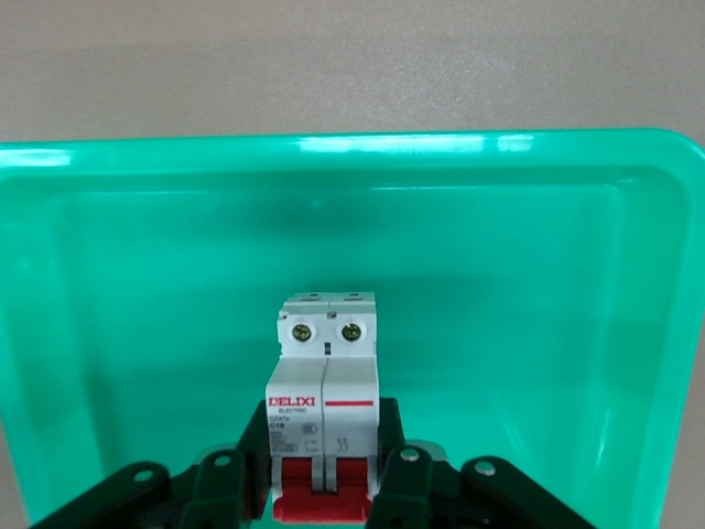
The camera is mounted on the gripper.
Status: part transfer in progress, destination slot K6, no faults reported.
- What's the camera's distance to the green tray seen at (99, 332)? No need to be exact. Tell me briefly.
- About 23 centimetres from the camera.
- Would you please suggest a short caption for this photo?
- A gripper with a circuit breaker over a green tray.
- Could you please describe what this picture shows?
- A white circuit breaker with a red switch lever sits between the black fingers of a gripper, over a shiny green tray on a plain greyish surface.
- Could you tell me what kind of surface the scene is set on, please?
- The scene is set on a plain, greyish-beige surface.
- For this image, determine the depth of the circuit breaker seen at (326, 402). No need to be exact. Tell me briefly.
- 14 centimetres.
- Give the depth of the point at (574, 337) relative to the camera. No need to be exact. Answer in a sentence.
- It's 22 centimetres away.
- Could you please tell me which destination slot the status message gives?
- Slot K6
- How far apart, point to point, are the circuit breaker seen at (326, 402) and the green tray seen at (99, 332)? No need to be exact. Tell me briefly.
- 16 centimetres
